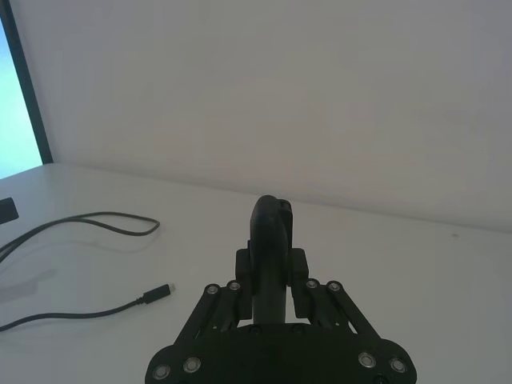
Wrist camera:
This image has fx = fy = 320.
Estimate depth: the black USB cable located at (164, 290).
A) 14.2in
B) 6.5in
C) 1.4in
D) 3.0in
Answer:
A
